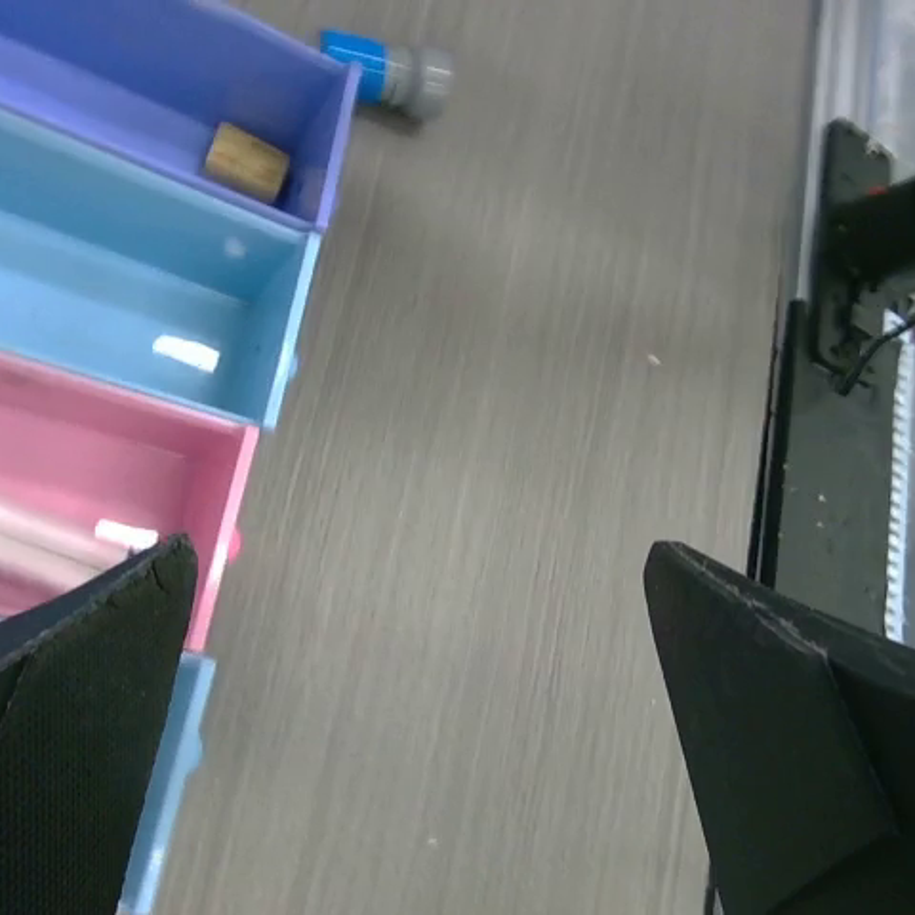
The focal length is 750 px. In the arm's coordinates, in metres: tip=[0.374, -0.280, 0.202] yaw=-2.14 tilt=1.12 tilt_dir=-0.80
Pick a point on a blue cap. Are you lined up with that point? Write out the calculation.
Blue cap: at (342, 42)
Spot straight below the gripper: (243, 581)
Error right in the picture ≈ 0.026 m
Error up in the picture ≈ 0.246 m
Picture right, in the arm's axes = (cos(yaw), sin(yaw)) = (cos(-2.14), sin(-2.14)) = (-0.539, -0.842)
Picture up, in the arm's axes = (-sin(yaw), cos(yaw)) = (0.842, -0.539)
Move = error right × picture right + error up × picture up = 0.026 × (-0.539, -0.842) + 0.246 × (0.842, -0.539) = (0.193, -0.154) m
Target = tip + move = (0.374, -0.280) + (0.193, -0.154) = (0.567, -0.434) m
Length of the move = √(0.193² + (-0.154)²) = 0.247 m
Lined up (within 0.02 m)? 0.247 ≥ 0.02, so no
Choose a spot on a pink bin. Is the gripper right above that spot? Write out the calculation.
Pink bin: at (81, 448)
Spot straight below the gripper: (243, 581)
Error right in the picture ≈ -0.066 m
Error up in the picture ≈ 0.050 m
Picture right, in the arm's axes = (cos(yaw), sin(yaw)) = (cos(-2.14), sin(-2.14)) = (-0.539, -0.842)
Picture up, in the arm's axes = (-sin(yaw), cos(yaw)) = (0.842, -0.539)
Move = error right × picture right + error up × picture up = -0.066 × (-0.539, -0.842) + 0.050 × (0.842, -0.539) = (0.078, 0.029) m
Target = tip + move = (0.374, -0.280) + (0.078, 0.029) = (0.452, -0.251) m
Length of the move = √(0.078² + 0.029²) = 0.083 m
Lined up (within 0.02 m)? 0.083 ≥ 0.02, so no
